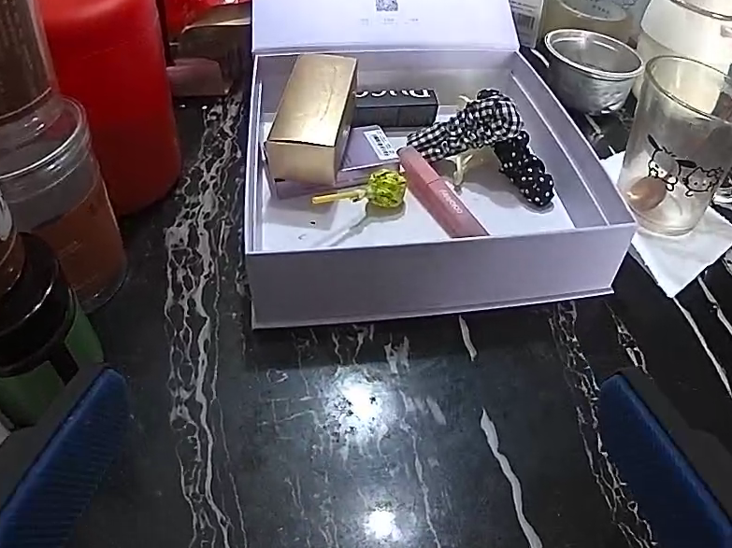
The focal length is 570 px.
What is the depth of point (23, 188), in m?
0.251
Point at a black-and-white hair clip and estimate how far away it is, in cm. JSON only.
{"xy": [487, 140], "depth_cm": 39.2}
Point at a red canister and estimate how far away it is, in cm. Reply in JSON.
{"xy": [104, 89], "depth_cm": 31.9}
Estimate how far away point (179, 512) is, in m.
0.231
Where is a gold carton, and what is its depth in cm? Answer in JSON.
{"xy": [311, 123], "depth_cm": 37.0}
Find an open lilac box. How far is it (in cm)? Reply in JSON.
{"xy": [436, 266], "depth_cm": 30.1}
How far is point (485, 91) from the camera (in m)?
0.428
